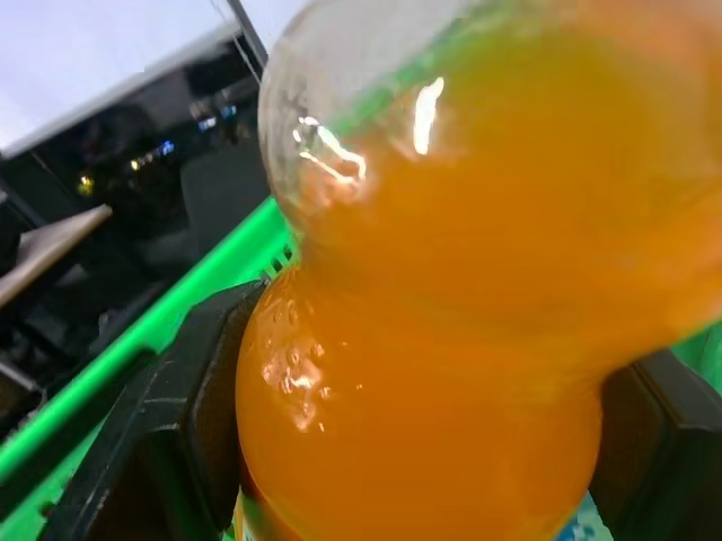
Camera-to-point at column 107, row 438 range in cm? Number only.
Answer: 5.8
I want to know how far the point at column 560, row 117 is from the point at column 213, row 443. [cm] Number only.
Answer: 6.6
distance camera the point at column 653, row 487
[cm] Number only.
Answer: 6.4
So how far away from us is the point at column 213, row 443 in this picture in cm? Number only.
Answer: 6.1
